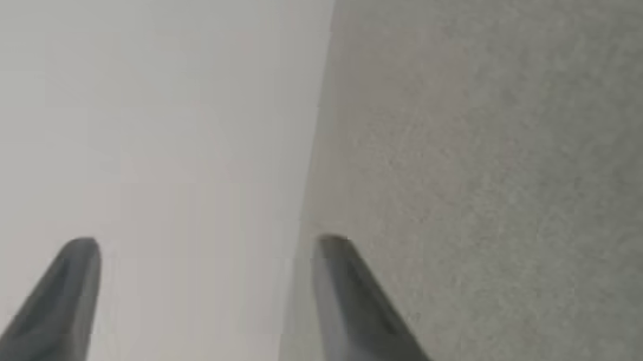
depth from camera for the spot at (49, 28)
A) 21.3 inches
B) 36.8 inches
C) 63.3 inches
A) 21.3 inches
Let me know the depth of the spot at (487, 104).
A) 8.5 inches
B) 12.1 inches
A) 8.5 inches
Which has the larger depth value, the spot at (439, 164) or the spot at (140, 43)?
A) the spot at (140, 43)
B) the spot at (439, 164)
A) the spot at (140, 43)
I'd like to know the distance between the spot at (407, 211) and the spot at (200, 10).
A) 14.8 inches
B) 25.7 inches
A) 14.8 inches
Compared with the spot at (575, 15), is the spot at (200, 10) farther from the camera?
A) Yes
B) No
A) Yes
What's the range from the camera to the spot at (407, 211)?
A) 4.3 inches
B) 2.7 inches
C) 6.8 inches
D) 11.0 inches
D) 11.0 inches
